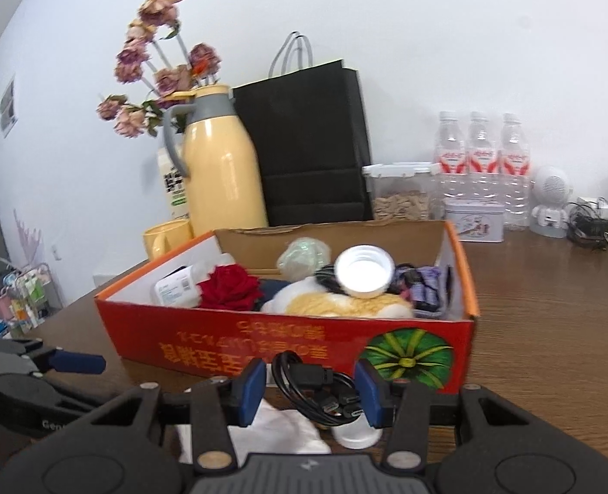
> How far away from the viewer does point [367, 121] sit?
616 millimeters
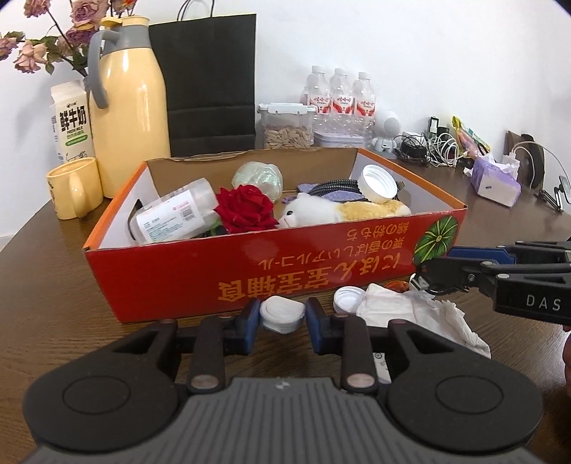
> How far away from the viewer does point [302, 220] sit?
244 millimeters
